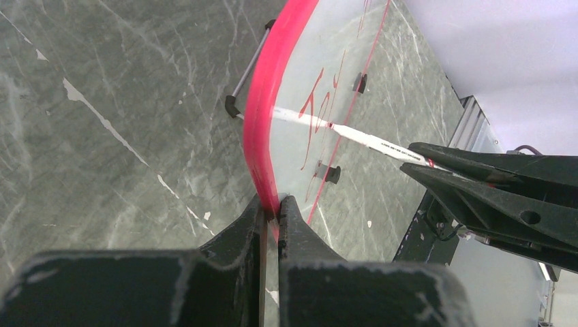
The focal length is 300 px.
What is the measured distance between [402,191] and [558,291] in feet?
2.314

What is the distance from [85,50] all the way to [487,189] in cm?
33.6

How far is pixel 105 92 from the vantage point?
0.262m

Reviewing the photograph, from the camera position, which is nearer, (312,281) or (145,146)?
(312,281)

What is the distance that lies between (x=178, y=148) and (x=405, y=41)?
0.497 m

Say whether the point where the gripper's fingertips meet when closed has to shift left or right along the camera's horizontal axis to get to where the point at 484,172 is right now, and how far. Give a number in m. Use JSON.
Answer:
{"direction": "right", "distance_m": 0.139}

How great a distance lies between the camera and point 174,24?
1.012 feet

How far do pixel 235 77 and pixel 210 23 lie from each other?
0.066m

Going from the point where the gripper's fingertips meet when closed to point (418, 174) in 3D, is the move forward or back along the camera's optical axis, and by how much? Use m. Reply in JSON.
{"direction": "forward", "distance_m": 0.059}

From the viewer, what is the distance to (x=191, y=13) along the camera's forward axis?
1.056 feet

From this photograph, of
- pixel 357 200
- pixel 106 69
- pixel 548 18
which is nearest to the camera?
pixel 106 69

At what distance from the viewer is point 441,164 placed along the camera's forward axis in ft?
0.697

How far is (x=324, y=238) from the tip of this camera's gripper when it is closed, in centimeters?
24.6

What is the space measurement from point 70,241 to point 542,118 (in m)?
0.869

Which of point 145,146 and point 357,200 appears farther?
point 357,200

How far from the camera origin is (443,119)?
1.986 ft

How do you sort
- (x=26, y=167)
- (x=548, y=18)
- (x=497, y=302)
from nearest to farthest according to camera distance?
(x=26, y=167)
(x=548, y=18)
(x=497, y=302)

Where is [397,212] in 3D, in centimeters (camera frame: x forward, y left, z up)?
(47.1, -17.6, -7.5)

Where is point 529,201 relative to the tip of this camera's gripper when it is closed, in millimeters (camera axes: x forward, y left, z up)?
(26, -151, -4)

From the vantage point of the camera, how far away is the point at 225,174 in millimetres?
315

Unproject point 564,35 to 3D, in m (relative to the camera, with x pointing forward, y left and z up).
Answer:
(0.540, -0.512, 0.240)

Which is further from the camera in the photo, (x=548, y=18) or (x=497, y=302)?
(x=497, y=302)

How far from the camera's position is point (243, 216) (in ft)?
0.358

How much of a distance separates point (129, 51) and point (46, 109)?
0.290ft

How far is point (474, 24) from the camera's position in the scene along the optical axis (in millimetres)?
605

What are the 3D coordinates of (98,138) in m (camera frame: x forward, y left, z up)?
(0.253, 0.165, 0.023)

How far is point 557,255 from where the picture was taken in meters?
0.180
